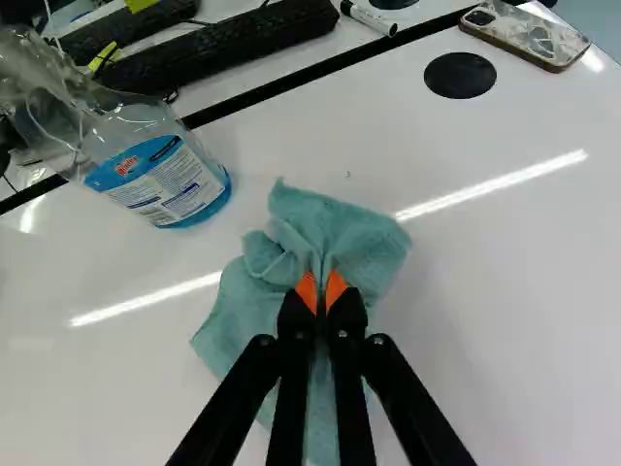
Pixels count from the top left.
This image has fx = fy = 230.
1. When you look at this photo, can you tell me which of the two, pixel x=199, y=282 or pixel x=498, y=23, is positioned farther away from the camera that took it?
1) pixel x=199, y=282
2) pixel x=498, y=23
2
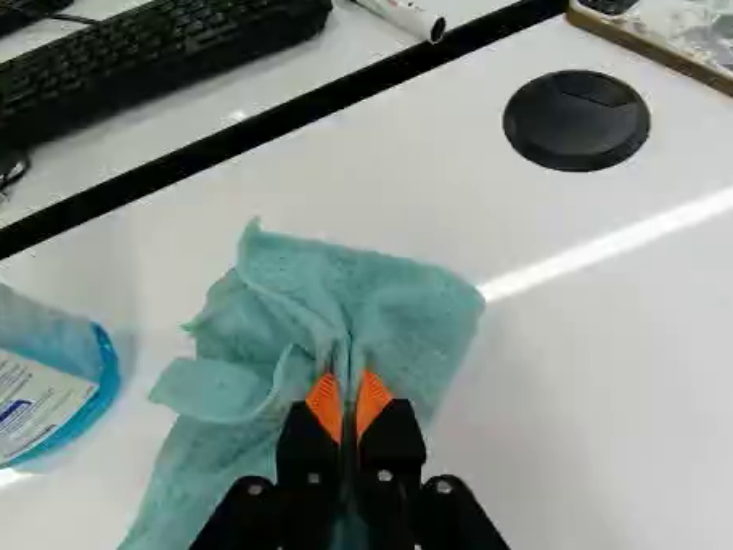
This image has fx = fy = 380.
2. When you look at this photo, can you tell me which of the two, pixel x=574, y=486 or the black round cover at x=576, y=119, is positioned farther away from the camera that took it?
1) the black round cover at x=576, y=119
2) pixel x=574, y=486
1
